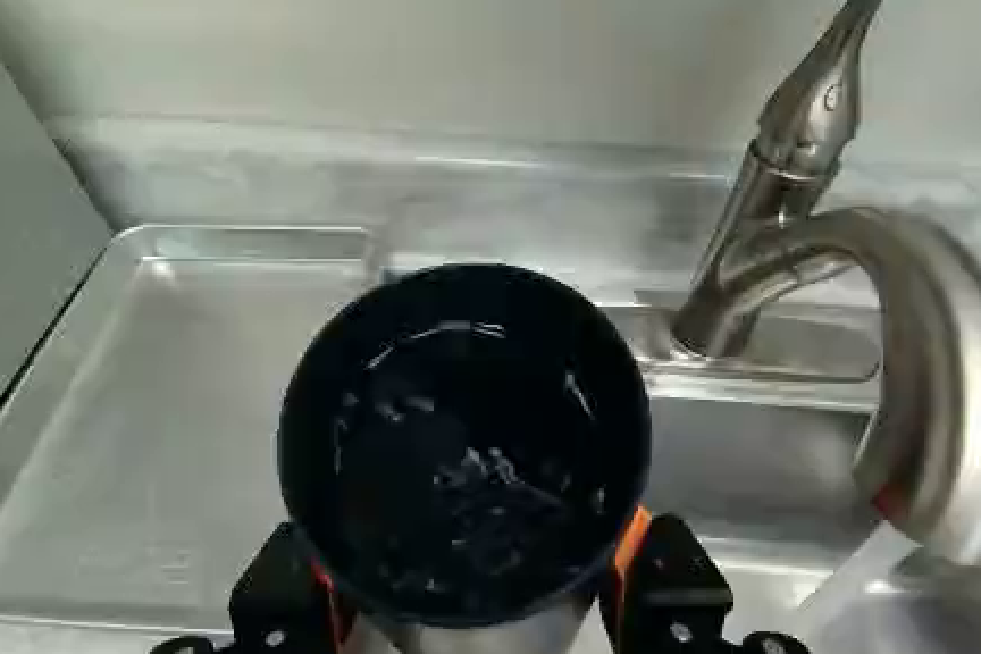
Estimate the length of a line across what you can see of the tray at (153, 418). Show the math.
Actual span ~ 31.8 cm
Edge pixels: (56, 620), (245, 227)
Apparent span = sqrt((245 - 56)**2 + (620 - 227)**2) = 436 px
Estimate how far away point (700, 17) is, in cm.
33.9
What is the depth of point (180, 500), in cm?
34.6
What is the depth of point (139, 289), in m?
0.455
